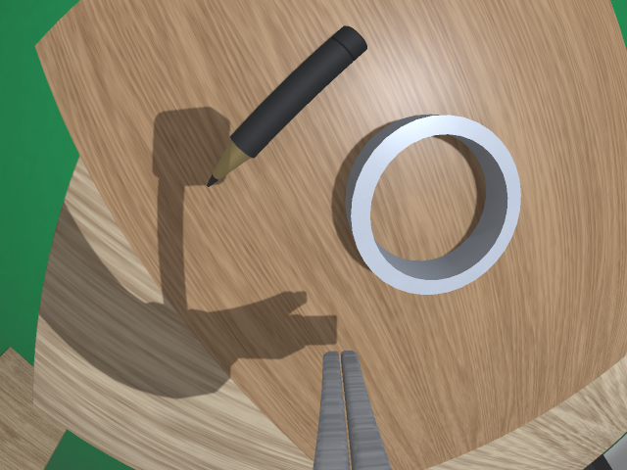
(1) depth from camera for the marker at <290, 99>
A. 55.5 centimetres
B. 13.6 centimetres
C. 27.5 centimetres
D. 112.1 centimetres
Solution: B
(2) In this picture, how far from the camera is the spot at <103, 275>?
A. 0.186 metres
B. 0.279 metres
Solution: A
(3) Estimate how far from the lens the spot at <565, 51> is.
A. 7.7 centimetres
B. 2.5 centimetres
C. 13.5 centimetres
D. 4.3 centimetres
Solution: C
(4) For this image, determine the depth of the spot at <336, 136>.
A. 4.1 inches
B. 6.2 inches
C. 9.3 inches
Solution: B
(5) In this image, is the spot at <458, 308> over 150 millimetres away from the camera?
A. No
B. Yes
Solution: B
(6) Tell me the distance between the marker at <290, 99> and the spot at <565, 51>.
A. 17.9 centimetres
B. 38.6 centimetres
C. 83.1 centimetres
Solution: A
